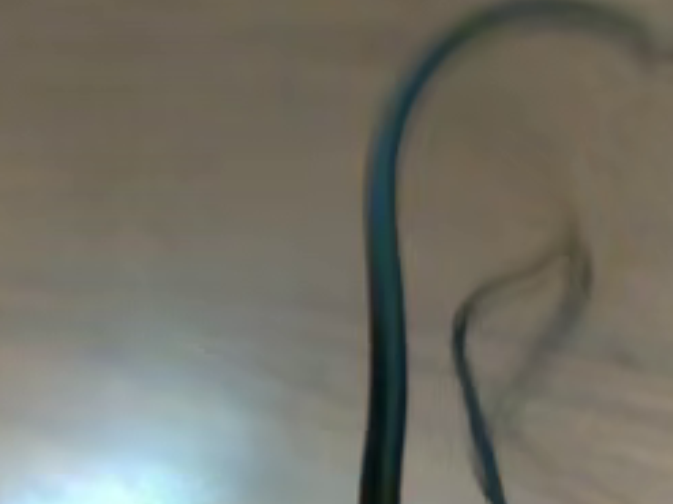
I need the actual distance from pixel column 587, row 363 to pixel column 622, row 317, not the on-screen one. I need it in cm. 2.3 centimeters
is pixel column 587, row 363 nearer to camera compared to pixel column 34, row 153 yes
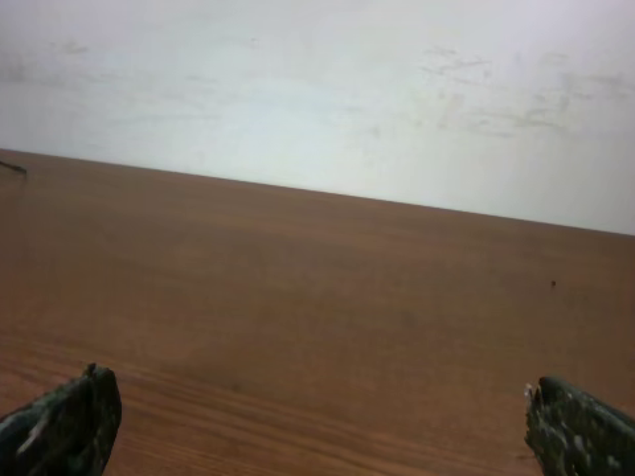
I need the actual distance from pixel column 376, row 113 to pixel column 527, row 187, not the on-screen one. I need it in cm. 22.7 centimeters
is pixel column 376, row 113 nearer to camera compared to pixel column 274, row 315 no
